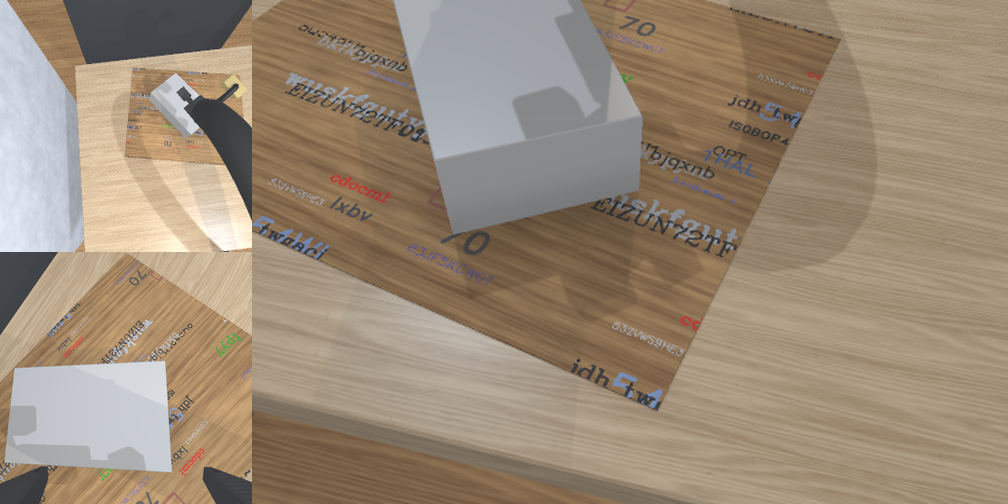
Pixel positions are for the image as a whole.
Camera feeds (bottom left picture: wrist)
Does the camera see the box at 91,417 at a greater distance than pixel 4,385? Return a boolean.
False
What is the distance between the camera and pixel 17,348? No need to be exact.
The camera is 33cm from pixel 17,348.
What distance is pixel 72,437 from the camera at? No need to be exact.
Close to 22cm.
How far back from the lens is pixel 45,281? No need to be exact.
The camera is 35cm from pixel 45,281.
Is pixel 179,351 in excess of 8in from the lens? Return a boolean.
True
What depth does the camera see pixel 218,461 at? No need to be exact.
I'd estimate 26cm.
